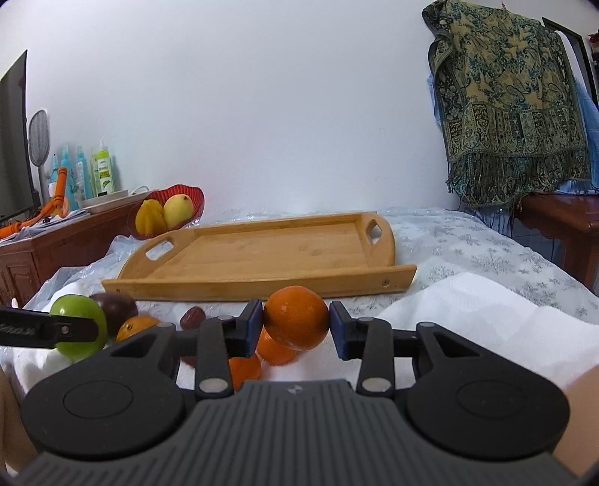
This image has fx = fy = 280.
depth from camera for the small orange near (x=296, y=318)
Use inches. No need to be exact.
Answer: 5
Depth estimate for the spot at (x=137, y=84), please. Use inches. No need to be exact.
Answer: 31
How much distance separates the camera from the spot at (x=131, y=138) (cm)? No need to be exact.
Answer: 84
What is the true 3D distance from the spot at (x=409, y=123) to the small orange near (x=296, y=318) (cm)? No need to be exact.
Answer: 79
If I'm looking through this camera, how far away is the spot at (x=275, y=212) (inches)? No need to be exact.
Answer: 34
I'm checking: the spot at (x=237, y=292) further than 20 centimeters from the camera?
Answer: yes
